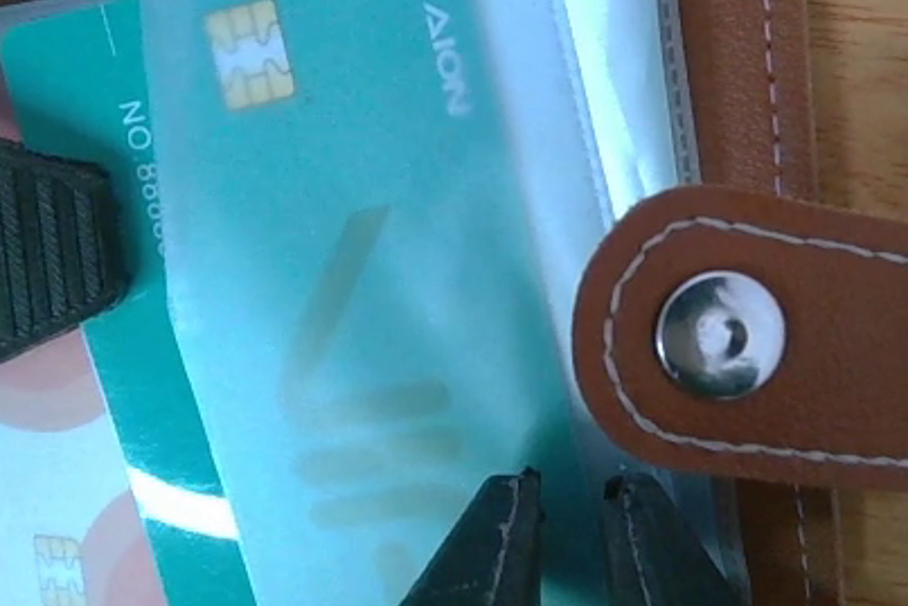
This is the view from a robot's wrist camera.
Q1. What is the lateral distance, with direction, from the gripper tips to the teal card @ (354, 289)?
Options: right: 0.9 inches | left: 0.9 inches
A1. left: 0.9 inches

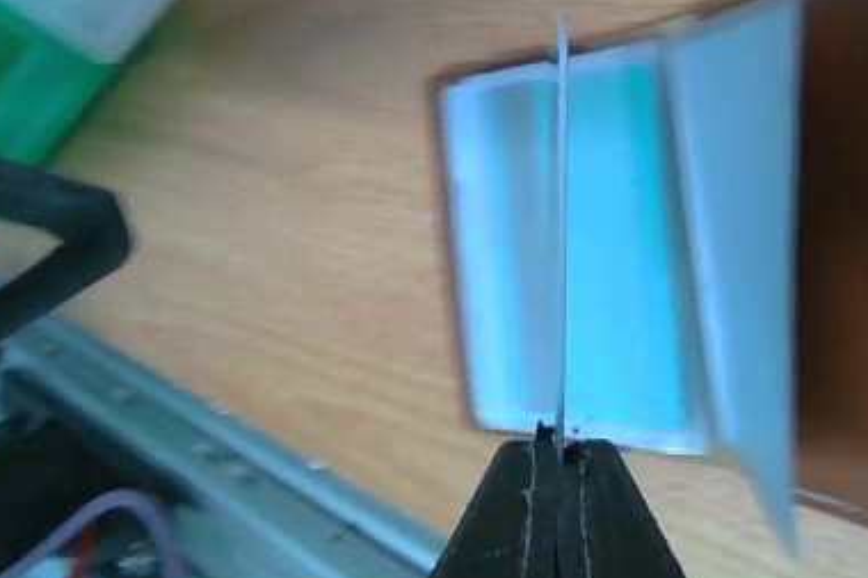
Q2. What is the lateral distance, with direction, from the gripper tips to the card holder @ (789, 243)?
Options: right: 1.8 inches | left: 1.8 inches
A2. right: 1.8 inches

